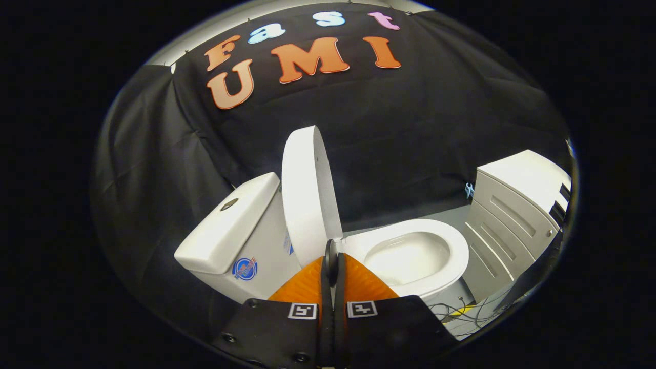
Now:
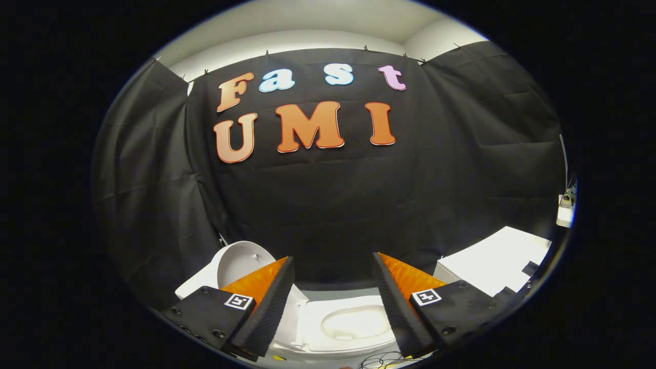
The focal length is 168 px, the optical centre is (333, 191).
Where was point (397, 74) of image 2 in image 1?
[388, 18]
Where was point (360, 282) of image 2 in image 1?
[388, 213]
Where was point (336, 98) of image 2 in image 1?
[332, 35]
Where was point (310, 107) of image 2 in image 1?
[307, 43]
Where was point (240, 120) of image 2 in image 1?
[234, 68]
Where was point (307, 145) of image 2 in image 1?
[311, 72]
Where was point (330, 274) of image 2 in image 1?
[356, 207]
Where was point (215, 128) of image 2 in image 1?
[209, 84]
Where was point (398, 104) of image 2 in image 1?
[395, 39]
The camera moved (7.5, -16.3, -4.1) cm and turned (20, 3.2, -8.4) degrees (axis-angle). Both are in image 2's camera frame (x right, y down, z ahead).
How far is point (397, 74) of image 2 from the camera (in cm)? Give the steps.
In image 1: (388, 18)
Lens distortion: too large to triangulate
Depth ≈ 98.3 cm
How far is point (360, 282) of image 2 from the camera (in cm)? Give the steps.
In image 1: (388, 213)
Lens distortion: too large to triangulate
Depth ≈ 110.4 cm
